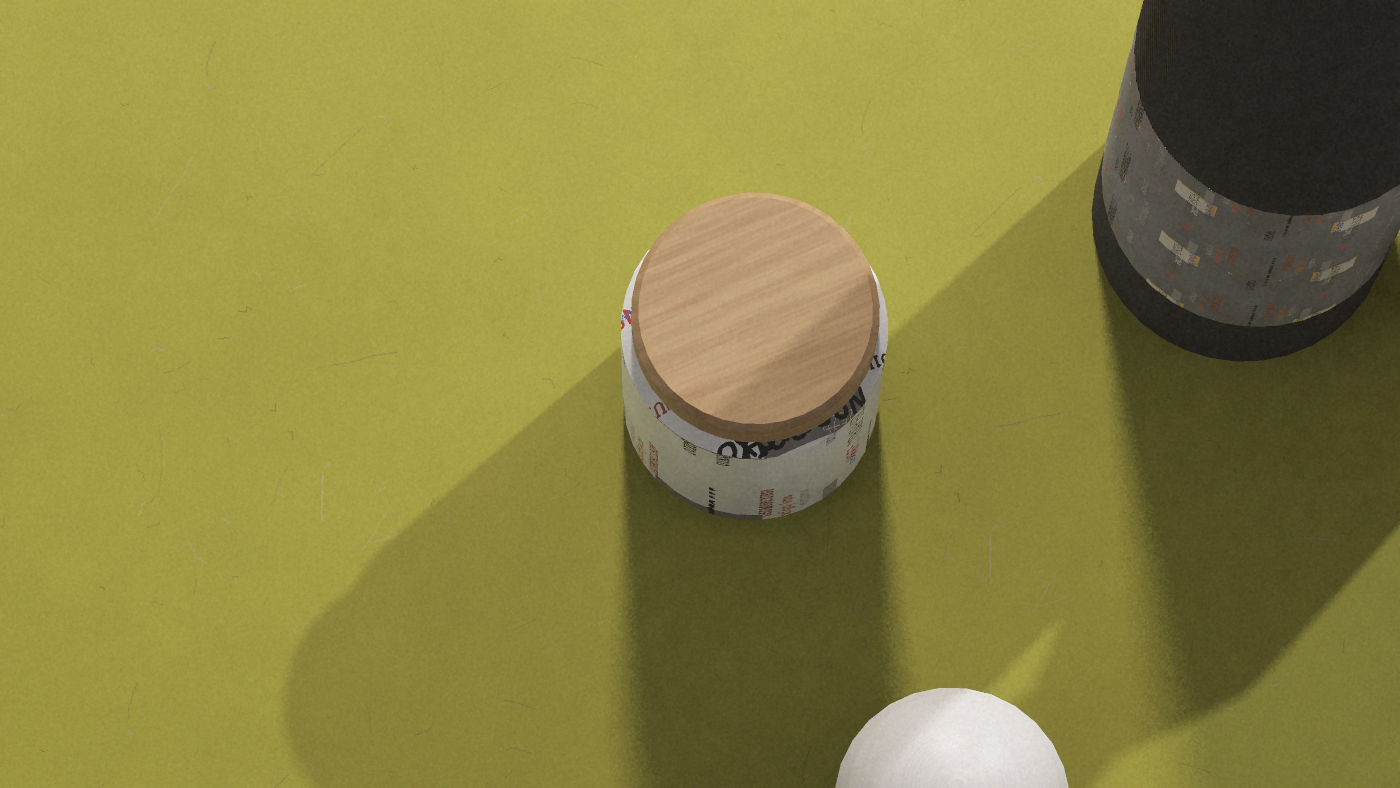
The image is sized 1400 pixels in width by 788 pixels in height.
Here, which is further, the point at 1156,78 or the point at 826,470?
the point at 826,470

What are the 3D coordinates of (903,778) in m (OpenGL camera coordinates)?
(0.056, -0.106, -1.555)

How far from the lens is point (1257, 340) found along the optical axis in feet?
5.339

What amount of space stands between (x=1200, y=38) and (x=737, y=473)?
22.2cm

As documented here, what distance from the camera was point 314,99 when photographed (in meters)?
1.668

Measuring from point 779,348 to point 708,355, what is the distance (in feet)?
0.064

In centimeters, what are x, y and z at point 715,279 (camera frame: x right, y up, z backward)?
(0.4, 3.2, -155.0)

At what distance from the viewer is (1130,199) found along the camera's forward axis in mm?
1574

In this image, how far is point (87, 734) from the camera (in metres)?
1.621

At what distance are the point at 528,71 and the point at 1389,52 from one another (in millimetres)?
346

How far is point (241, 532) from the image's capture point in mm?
1636

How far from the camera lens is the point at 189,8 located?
5.496 feet

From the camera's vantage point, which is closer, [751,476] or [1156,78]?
[1156,78]

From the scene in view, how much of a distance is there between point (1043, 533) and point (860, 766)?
110mm

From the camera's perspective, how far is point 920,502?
5.378ft

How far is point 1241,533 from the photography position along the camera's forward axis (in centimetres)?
163.7

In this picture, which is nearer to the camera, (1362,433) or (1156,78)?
(1156,78)

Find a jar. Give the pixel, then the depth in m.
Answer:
(752, 356), 1.544 m
